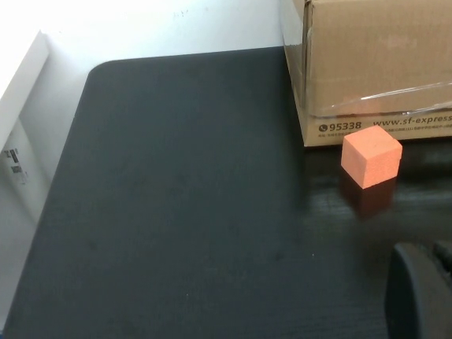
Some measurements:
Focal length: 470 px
Set the gripper width for the pale pink block: how wide is it?
[A] 0.114 m [B] 0.057 m
B
distance camera the pale pink block
[A] 0.201 m [B] 0.404 m
B
